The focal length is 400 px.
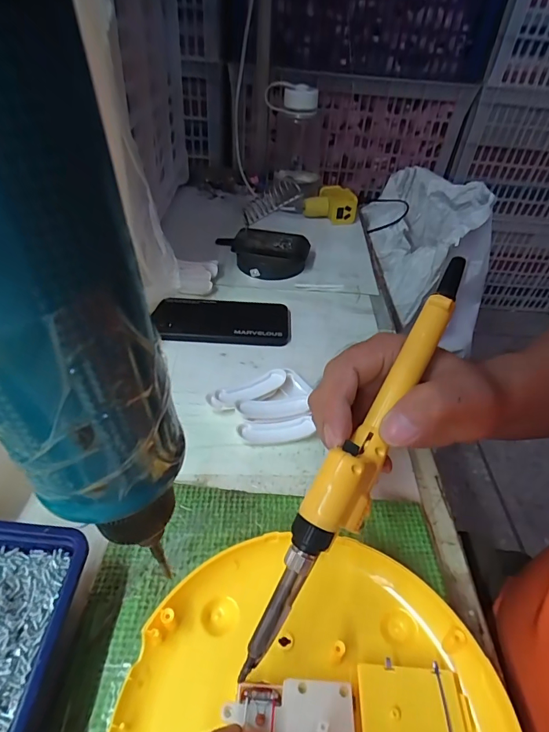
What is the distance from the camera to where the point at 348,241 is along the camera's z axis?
680 mm

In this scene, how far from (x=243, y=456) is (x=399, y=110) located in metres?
1.436

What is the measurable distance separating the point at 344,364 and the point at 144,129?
515 millimetres

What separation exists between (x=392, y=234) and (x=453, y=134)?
91.0cm

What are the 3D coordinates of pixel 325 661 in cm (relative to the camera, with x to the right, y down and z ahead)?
(2.7, 15.6, 21.3)

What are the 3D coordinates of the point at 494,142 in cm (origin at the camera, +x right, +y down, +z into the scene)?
(76.8, -77.8, 139.9)

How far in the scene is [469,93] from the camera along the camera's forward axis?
1289 mm

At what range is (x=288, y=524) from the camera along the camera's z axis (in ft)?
0.930

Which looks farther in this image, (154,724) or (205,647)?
(205,647)

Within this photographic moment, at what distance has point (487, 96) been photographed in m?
1.268

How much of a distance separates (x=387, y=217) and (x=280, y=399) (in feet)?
1.931

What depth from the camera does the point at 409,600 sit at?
0.753 feet

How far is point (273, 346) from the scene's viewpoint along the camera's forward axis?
448mm

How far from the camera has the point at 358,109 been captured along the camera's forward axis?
4.324 ft

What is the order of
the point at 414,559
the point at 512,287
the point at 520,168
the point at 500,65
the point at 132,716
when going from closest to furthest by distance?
the point at 132,716 < the point at 414,559 < the point at 500,65 < the point at 520,168 < the point at 512,287

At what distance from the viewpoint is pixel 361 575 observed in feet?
0.804

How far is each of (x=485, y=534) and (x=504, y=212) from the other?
3.988ft

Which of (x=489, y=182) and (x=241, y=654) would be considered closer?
(x=241, y=654)

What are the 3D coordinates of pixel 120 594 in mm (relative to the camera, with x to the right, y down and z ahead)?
(-93, 138, 243)

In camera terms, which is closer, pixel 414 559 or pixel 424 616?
pixel 424 616

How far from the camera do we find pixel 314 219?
2.354ft

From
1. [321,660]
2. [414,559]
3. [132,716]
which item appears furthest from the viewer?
[414,559]

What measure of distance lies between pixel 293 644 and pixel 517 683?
151 millimetres
